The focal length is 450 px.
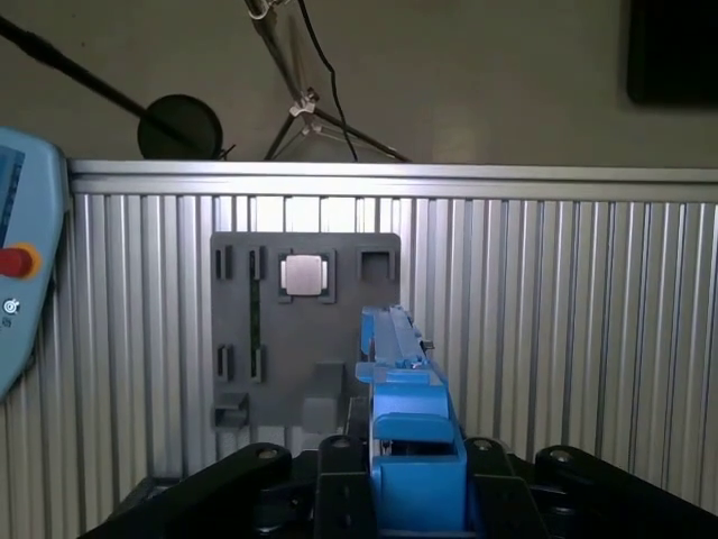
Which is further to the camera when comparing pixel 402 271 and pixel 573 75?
pixel 573 75

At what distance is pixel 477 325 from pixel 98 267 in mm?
423

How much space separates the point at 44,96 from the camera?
1252mm

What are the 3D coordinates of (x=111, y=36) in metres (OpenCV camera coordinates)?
(-0.697, -0.676, 1.241)

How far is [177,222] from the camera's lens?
484 millimetres

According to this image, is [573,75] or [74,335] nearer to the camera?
[74,335]

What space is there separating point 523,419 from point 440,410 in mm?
440

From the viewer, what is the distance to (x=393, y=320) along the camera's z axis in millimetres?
207

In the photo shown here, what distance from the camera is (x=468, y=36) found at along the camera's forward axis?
4.155 feet

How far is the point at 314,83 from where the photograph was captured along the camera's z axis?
1257 mm

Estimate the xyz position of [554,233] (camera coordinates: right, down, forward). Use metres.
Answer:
(0.220, -0.048, 0.496)

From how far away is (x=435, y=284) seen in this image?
494mm

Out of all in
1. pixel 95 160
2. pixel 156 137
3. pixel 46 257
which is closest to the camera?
pixel 46 257

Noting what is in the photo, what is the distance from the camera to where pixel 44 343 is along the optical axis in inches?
19.13

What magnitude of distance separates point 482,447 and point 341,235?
38.3cm

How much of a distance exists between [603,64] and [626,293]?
1087 mm

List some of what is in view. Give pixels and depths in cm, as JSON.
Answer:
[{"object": "disk", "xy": [303, 275], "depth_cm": 47.0}]

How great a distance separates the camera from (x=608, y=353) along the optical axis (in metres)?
0.50
